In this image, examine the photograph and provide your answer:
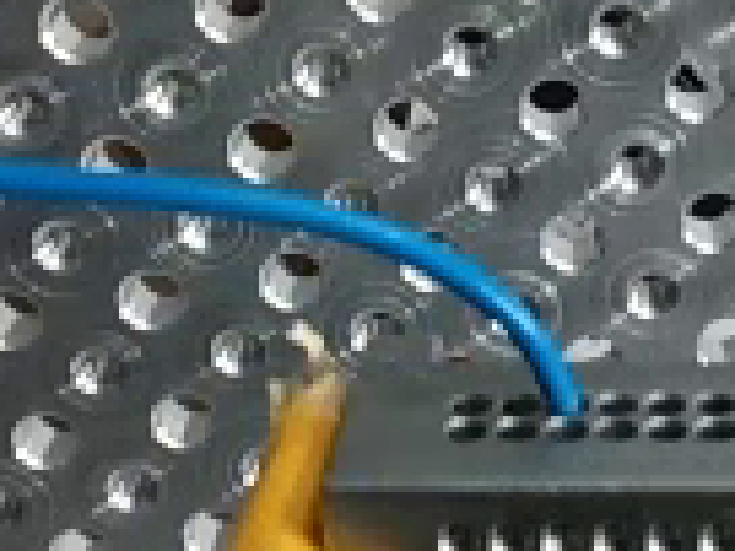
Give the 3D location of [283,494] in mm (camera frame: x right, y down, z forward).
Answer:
(-6, 16, 123)

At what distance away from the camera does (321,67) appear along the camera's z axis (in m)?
0.220

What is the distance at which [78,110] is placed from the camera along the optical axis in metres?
0.225

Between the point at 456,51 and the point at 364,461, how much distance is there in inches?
4.27

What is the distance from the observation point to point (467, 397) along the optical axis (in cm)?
12.5

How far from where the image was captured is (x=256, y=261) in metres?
0.232

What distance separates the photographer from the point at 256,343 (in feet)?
0.786

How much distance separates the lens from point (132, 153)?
228 mm

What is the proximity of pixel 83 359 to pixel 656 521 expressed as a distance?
14.3 cm

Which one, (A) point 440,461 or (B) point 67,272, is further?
(B) point 67,272

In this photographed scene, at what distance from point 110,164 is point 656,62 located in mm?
75

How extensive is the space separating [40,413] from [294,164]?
0.179 feet

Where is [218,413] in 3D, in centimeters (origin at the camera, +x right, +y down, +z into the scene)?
(-2.1, 2.0, 24.3)

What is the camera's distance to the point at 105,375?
24.4 centimetres

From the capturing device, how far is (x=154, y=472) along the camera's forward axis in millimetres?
249

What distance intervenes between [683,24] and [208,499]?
101mm

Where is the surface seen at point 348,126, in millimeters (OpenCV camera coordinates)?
(-3, -20, 223)

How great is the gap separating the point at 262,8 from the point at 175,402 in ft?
0.205

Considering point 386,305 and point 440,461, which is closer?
point 440,461

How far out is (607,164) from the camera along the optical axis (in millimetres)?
222
